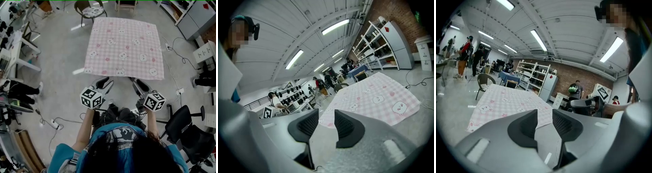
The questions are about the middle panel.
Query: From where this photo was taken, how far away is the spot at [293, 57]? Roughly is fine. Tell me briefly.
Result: Its depth is about 165 cm.
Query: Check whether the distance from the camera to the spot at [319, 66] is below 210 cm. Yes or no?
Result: no
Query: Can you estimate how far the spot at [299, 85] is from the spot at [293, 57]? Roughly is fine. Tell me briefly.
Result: Estimated: 204 cm.
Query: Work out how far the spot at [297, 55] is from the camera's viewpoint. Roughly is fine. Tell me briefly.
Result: 166 cm.
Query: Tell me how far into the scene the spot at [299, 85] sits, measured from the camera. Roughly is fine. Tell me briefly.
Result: Maybe 322 cm.
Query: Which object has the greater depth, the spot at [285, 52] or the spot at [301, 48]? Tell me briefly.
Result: The spot at [301, 48] is farther.
